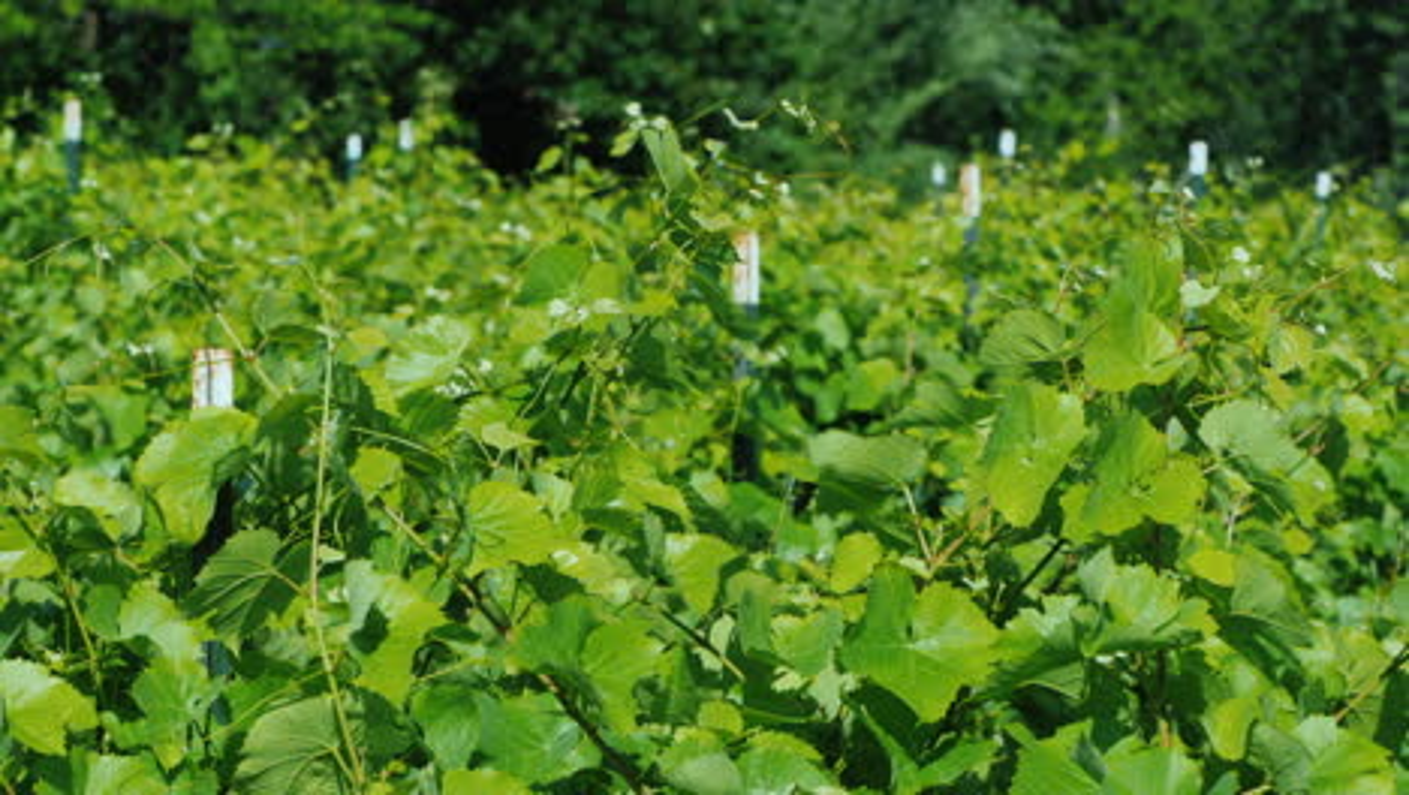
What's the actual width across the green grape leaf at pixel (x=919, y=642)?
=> The true width of the green grape leaf at pixel (x=919, y=642) is 0.11 m.
